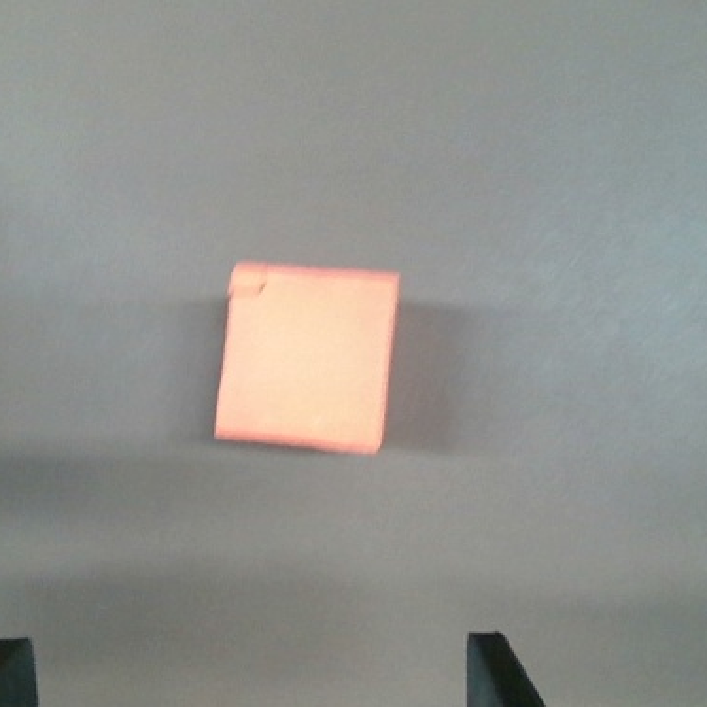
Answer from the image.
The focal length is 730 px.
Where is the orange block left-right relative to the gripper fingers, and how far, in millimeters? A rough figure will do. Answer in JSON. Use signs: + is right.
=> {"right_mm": 15}
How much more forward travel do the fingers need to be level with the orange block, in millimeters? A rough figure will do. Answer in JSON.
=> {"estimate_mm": 107}
